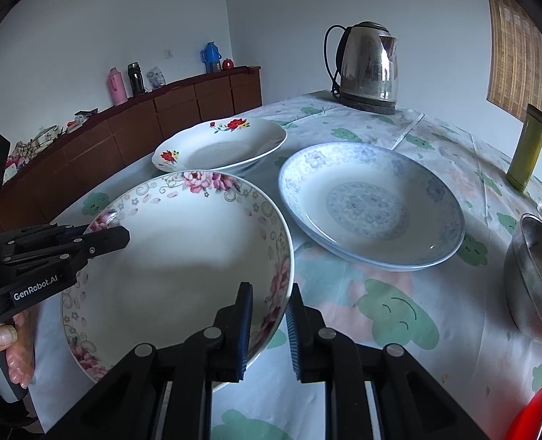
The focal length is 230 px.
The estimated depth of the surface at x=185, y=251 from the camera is 6.5in.
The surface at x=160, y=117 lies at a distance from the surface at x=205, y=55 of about 40.1in.
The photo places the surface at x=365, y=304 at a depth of 5.3in.
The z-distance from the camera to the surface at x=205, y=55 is 75.0in.
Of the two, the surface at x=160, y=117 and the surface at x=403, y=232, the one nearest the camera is the surface at x=403, y=232.
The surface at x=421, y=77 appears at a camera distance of 44.6in.
